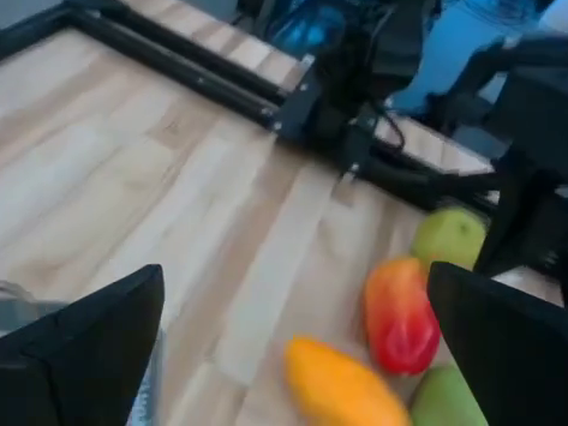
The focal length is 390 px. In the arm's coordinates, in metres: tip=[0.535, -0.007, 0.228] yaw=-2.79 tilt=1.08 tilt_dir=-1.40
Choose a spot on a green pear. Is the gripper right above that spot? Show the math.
Green pear: pixel (444, 407)
Spot straight below the gripper: below the picture
Offset right in the picture: about 0.191 m
Offset up in the picture: about 0.021 m
Picture right, in the arm's axes = (cos(yaw), sin(yaw)) = (cos(-2.79), sin(-2.79)) = (-0.939, -0.344)
Picture up, in the arm's axes = (-sin(yaw), cos(yaw)) = (0.344, -0.939)
Move = offset right * picture right + offset up * picture up = 0.191 * (-0.939, -0.344) + 0.021 * (0.344, -0.939) = (-0.172, -0.085) m
New position = tip + move = (0.535, -0.007) + (-0.172, -0.085) = (0.363, -0.092) m
Distance to move = sqrt((-0.172)^2 + (-0.085)^2) = 0.192 m
Lined up (within 0.02 m)? 0.192 >= 0.02, so no
